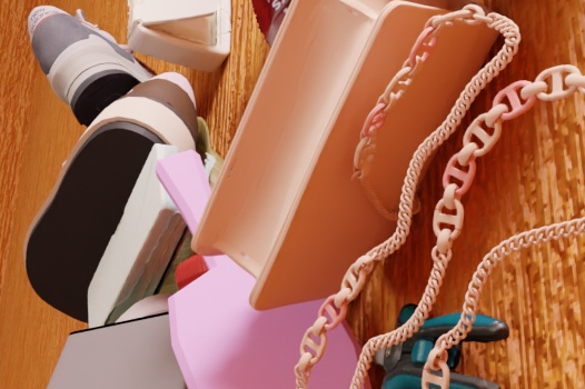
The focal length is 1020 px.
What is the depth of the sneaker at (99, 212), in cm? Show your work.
Edge pixels: (181, 75), (42, 299)
Physical size across the view ≈ 23.7 cm
Size in the image = √((181 − 42)² + (299 − 75)²) = 264 px
Distance = focal length × physical size ÷ size in the image = 1020 × 23.7 ÷ 264 = 91.6 cm
